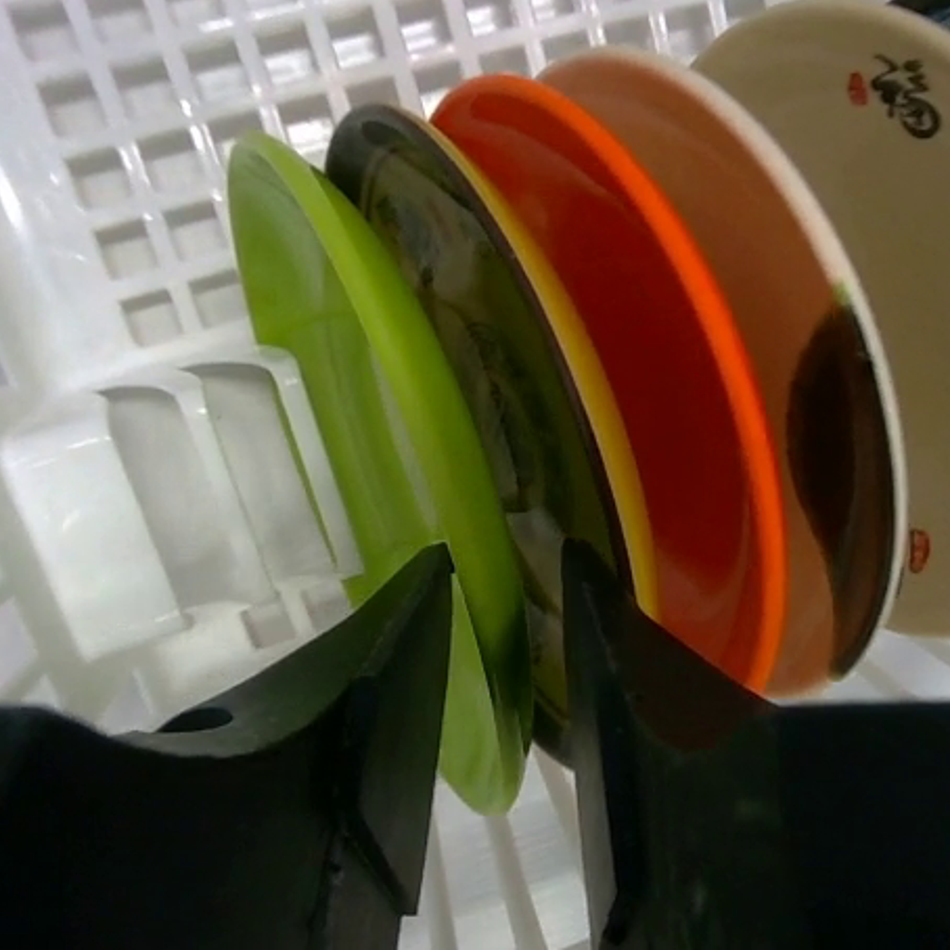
Input: Starting from the centre of the picture, which direction leads toward the orange-red plate at (637, 323), right or left?
a) right
b) left
Output: a
Input: Which side edge, right or left, could the orange-red plate at (637, 323) reach only after the longer sideways trip?
a) right
b) left
Output: b
Input: If the image were mistakenly rotated 180 degrees, which side of centre would the peach-tinted plate at (741, 220) land on, right or left?
a) right
b) left
Output: b
